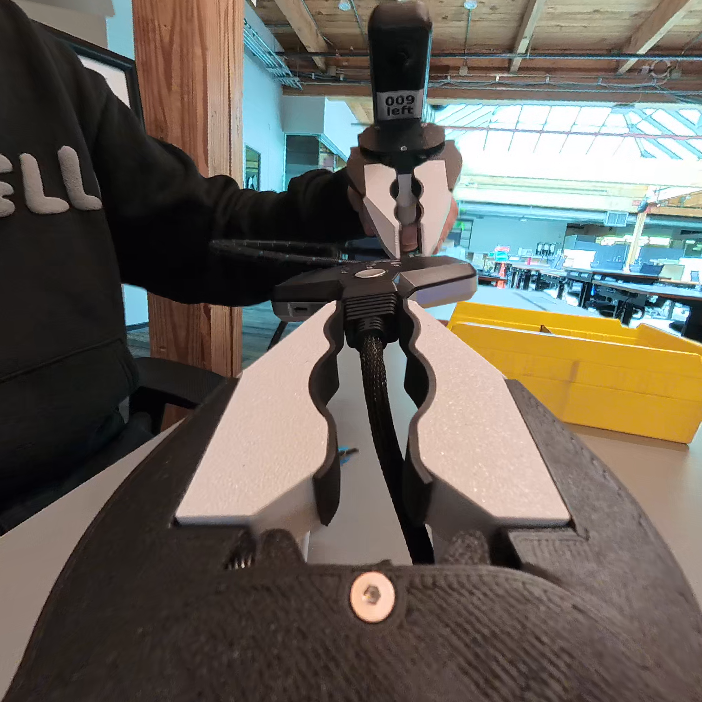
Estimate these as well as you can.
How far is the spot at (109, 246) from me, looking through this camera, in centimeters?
39.1 centimeters
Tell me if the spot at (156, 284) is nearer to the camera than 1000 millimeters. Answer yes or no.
yes
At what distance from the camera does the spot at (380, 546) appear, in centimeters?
23.5 centimeters
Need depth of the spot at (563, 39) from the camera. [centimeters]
408.3 centimeters
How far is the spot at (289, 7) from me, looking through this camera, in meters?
3.768 meters
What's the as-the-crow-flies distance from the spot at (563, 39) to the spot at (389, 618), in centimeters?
601.1 centimeters
